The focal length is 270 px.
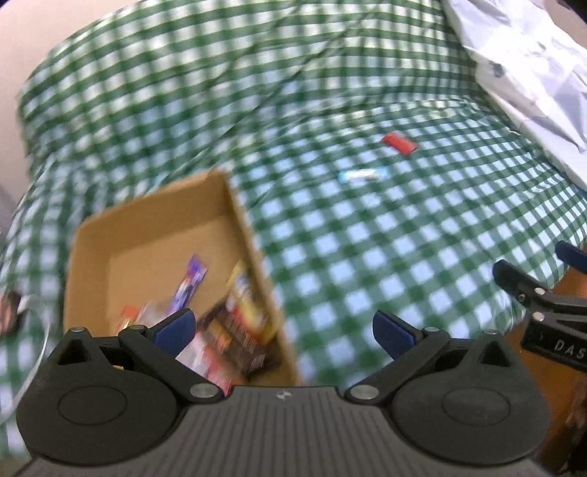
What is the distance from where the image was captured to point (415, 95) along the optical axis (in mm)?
667

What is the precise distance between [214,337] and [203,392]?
0.301 meters

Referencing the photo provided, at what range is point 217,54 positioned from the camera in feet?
1.605

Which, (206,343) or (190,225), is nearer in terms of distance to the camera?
(206,343)

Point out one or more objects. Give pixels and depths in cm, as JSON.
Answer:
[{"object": "cardboard box", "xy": [154, 235], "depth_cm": 45.4}]

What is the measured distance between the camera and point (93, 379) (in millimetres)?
52

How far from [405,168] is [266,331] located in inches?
17.73

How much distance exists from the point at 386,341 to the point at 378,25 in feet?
2.550

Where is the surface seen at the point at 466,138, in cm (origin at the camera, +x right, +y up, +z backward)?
(49.6, 29.1, -58.5)

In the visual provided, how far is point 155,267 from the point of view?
0.431m

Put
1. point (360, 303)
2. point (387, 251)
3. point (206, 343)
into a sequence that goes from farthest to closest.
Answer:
1. point (387, 251)
2. point (360, 303)
3. point (206, 343)

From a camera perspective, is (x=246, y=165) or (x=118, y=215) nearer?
(x=118, y=215)

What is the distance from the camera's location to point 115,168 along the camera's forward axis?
56.5 centimetres

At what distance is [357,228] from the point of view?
1.535 ft

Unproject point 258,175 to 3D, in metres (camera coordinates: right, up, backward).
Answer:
(-0.058, 0.148, -0.570)

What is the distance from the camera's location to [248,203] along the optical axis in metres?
0.532

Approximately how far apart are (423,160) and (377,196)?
17.5 cm

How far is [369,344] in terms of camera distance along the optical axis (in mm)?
346
